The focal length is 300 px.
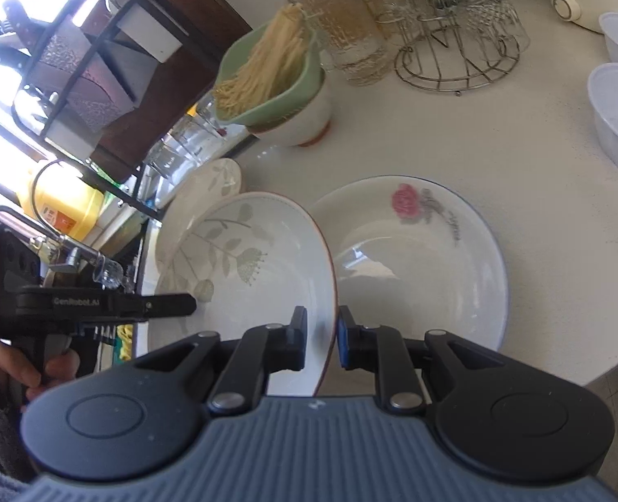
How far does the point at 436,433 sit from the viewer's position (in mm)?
45

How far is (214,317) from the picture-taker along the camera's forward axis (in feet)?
0.690

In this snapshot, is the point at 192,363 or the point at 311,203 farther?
the point at 311,203

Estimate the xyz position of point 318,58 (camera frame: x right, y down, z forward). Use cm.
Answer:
(0.9, -20.2, 27.0)

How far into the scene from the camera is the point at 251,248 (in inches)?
8.12

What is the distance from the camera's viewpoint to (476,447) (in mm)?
38

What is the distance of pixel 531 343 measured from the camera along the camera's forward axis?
0.155 metres

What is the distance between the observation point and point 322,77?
285 mm

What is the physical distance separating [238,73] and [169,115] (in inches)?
8.47

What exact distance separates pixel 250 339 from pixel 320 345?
0.189ft

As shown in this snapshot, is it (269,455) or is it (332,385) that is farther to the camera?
(332,385)

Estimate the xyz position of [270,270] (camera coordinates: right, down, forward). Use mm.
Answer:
(-25, 13, 197)

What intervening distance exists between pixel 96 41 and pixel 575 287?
558 millimetres

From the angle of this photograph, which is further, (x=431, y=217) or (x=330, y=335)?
(x=431, y=217)

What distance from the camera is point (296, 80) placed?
0.897 ft

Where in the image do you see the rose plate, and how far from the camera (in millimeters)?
(420, 249), 224 millimeters

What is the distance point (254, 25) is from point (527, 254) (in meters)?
0.516

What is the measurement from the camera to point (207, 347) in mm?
80
